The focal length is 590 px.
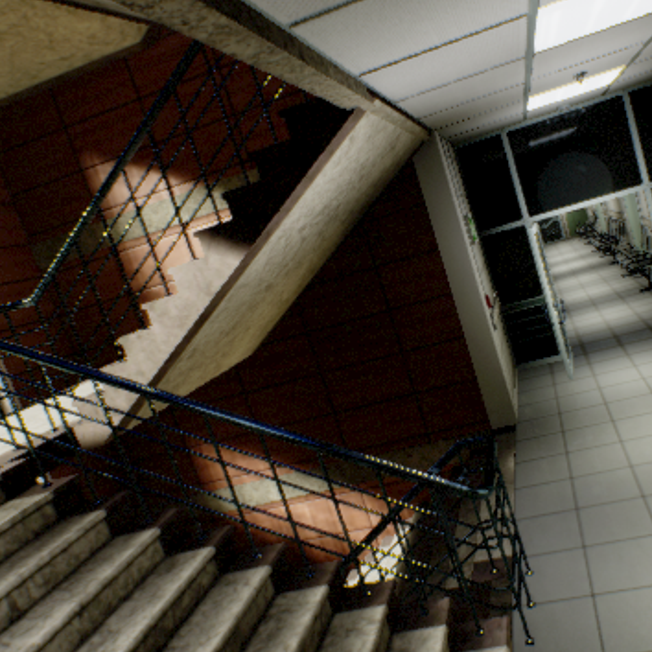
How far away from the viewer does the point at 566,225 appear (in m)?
22.0

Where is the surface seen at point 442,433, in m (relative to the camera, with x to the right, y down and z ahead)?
(1.37, 1.23, 6.65)

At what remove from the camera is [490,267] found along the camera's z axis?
26.2 feet

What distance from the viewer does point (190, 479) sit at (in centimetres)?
784

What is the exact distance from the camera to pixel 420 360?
6535 millimetres

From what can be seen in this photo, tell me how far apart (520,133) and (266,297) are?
14.4 ft

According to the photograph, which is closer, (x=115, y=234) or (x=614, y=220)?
(x=115, y=234)

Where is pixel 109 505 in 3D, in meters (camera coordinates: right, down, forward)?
(-1.21, 1.03, 3.71)

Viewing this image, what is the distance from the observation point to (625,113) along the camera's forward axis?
22.9 feet

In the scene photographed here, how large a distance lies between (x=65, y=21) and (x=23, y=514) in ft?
14.4

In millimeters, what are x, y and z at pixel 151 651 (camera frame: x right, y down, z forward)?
(-771, 1500, 2952)

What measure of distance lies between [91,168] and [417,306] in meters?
4.09

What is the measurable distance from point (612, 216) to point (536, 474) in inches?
488

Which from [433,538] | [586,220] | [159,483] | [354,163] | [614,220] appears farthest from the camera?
[586,220]

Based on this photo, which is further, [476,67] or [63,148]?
[63,148]

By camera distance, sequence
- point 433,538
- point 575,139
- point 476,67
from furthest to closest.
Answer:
1. point 575,139
2. point 433,538
3. point 476,67

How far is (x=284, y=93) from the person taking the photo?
250 inches

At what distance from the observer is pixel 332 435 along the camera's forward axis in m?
7.09

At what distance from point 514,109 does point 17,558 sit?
5.69 metres

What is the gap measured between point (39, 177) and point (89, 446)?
4.19 m

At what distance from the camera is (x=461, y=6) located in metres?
2.48

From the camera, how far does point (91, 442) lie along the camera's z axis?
15.3 feet

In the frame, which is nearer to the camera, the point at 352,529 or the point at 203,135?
the point at 203,135
